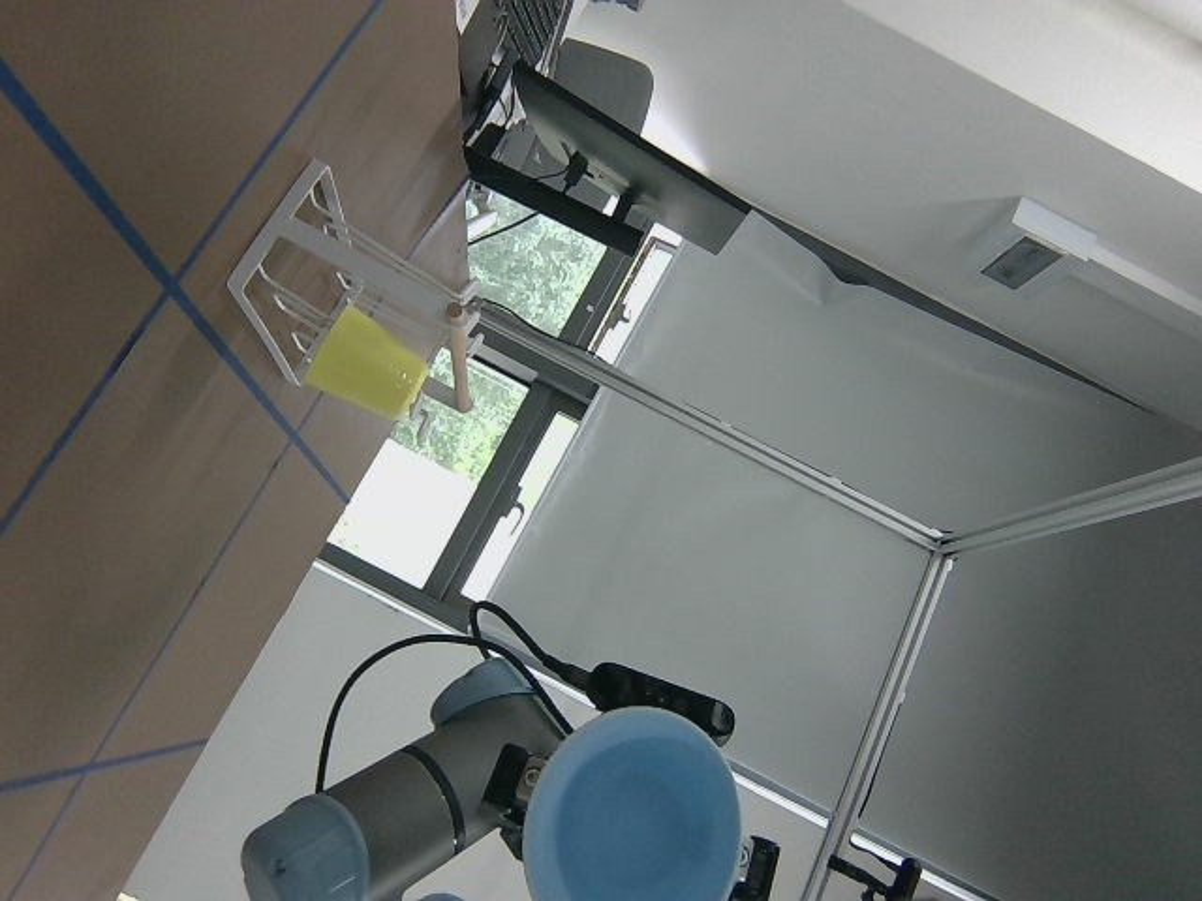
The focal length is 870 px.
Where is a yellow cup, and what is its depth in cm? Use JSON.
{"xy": [365, 366], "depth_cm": 70.0}
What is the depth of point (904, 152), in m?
2.518
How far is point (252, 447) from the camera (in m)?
0.896
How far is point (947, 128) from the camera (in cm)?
235.5
